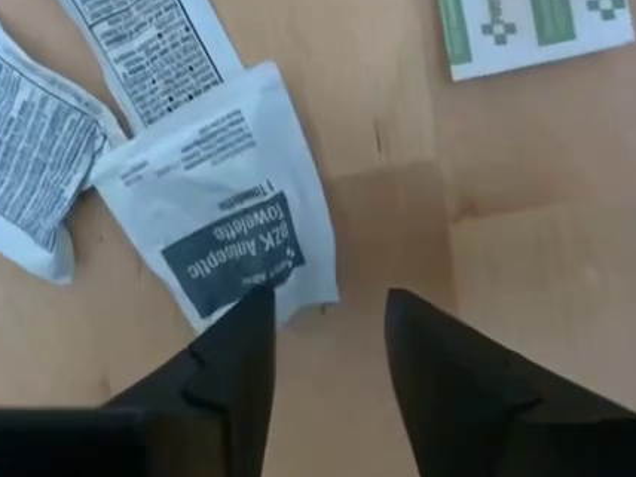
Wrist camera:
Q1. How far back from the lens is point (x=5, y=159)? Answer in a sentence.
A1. I'd say 11cm.

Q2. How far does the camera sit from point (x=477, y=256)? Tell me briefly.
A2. 11cm from the camera.

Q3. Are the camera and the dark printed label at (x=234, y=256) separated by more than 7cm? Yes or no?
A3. yes

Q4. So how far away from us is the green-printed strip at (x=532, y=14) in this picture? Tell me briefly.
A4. Roughly 10cm.

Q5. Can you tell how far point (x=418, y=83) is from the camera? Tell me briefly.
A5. Looks like 10cm.

